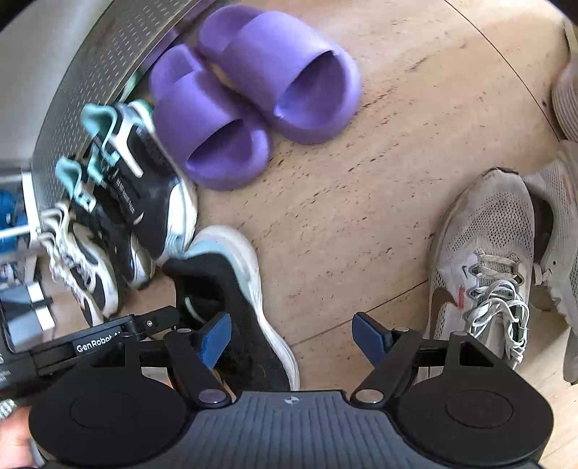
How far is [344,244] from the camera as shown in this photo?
26.7cm

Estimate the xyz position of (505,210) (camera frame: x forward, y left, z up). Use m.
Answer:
(0.169, -0.162, 0.029)

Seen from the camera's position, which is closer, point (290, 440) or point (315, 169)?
point (290, 440)

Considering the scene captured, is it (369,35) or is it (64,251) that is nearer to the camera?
(369,35)

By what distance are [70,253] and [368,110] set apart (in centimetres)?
47.8

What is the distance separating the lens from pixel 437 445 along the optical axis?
0.038 metres

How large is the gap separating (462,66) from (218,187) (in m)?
0.291

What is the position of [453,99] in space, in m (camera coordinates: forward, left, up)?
(0.202, -0.147, 0.140)

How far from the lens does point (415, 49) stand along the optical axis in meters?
0.202

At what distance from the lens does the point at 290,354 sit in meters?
0.303

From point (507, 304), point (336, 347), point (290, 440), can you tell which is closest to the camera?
point (290, 440)

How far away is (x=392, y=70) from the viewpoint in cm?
21.6

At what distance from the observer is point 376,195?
24.7 cm

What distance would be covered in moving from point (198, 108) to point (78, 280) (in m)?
0.406

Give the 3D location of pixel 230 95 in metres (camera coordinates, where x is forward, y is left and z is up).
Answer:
(0.233, 0.066, 0.149)

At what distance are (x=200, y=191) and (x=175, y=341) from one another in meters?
0.263

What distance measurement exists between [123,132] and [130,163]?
0.137 feet

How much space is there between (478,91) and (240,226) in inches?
11.51

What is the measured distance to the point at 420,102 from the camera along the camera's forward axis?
0.214 metres

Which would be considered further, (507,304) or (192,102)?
(192,102)

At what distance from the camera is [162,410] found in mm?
47

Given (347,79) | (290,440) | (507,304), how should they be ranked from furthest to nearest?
(347,79), (507,304), (290,440)

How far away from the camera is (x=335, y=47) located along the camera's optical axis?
20.8cm
